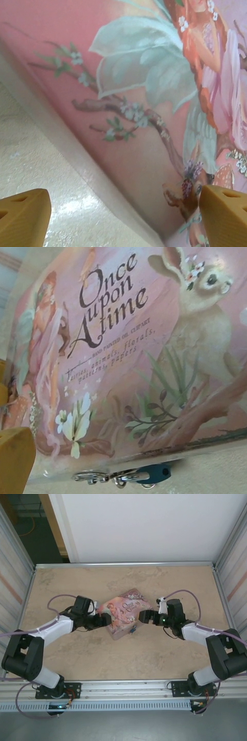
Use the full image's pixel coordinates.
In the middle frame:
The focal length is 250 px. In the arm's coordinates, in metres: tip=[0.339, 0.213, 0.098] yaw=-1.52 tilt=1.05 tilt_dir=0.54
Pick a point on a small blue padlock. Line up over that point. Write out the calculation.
Small blue padlock: at (159, 473)
Going straight down, the gripper lands at: (160, 439)
Error right in the image ≈ -0.056 m
Error up in the image ≈ -0.016 m
Image right, in the arm's axes = (cos(yaw), sin(yaw)) = (cos(-1.52), sin(-1.52)) = (0.051, -0.999)
Image up, in the arm's axes = (-sin(yaw), cos(yaw)) = (0.999, 0.051)
Move = error right · image right + error up · image up = -0.056 · (0.051, -0.999) + (-0.016) · (0.999, 0.051) = (-0.019, 0.055) m
New position = tip + move = (0.339, 0.213) + (-0.019, 0.055) = (0.320, 0.268) m
Distance to move = √((-0.019)² + 0.055²) = 0.058 m
Already lined up (within 0.02 m)? 0.058 ≥ 0.02, so no
